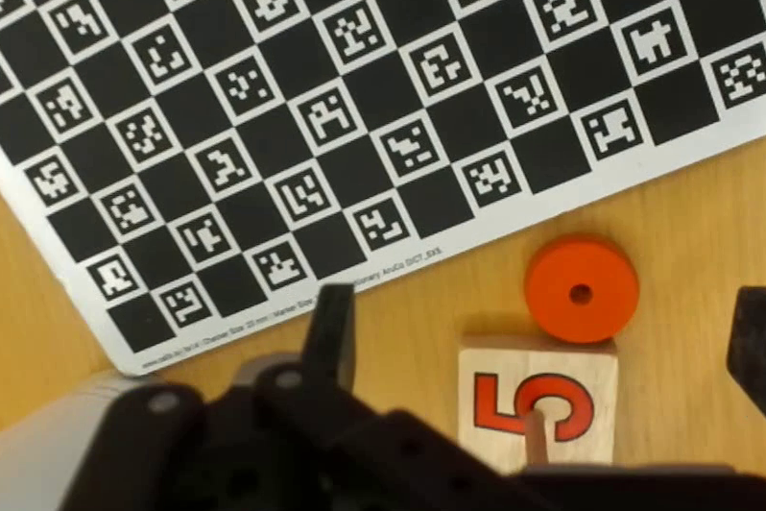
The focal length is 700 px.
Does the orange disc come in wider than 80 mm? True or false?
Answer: false
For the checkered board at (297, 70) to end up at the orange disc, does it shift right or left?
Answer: right
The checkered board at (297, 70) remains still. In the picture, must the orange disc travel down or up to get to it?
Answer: up
